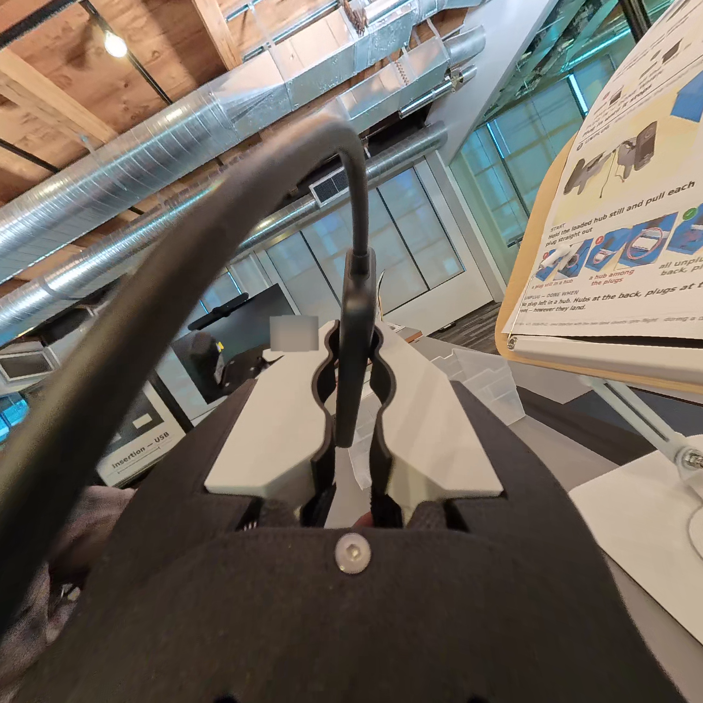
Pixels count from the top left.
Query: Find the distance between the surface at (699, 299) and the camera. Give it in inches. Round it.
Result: 5 inches
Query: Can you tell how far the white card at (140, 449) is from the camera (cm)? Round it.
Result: 71 centimeters
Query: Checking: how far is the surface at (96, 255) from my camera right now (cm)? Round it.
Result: 313 centimeters
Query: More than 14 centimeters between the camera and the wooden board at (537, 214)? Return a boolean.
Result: true
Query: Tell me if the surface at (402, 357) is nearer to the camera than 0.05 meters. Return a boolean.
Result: false
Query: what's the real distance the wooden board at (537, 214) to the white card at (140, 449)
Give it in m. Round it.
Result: 0.89 meters
